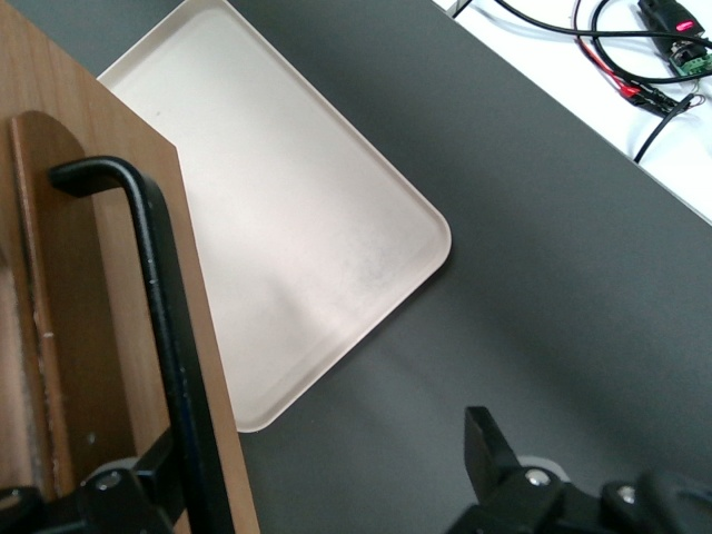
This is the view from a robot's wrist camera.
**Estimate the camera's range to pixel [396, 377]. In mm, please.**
384 millimeters

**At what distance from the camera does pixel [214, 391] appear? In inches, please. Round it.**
8 inches

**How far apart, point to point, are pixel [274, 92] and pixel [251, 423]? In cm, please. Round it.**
32 centimeters

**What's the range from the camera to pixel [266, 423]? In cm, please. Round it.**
39 centimeters

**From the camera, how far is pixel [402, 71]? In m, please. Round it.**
0.42 meters

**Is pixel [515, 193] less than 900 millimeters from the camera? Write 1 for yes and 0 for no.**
1

